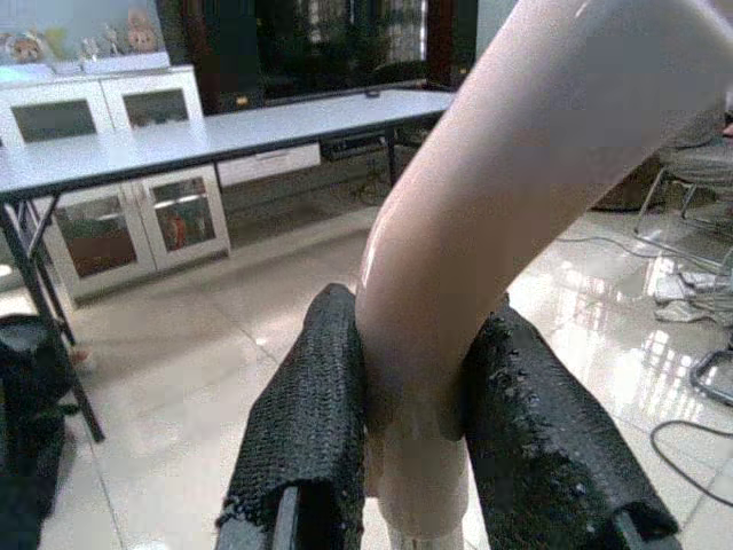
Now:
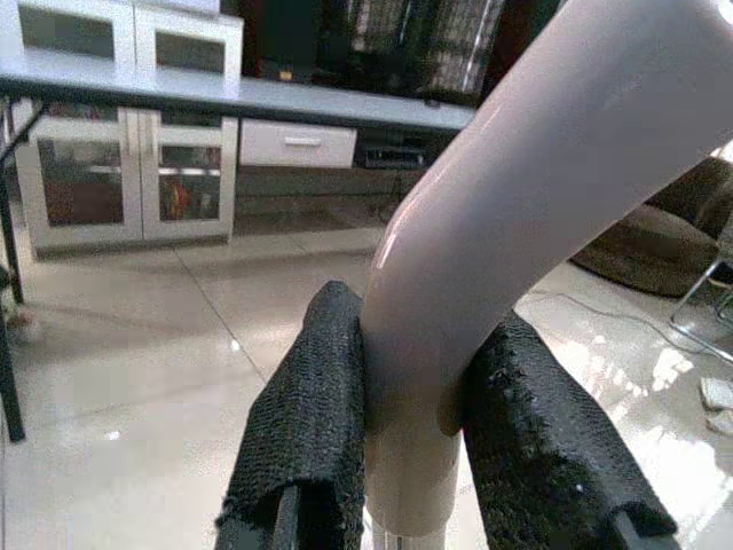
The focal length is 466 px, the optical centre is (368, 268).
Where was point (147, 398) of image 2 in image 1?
[187, 393]
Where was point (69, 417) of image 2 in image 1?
[133, 419]
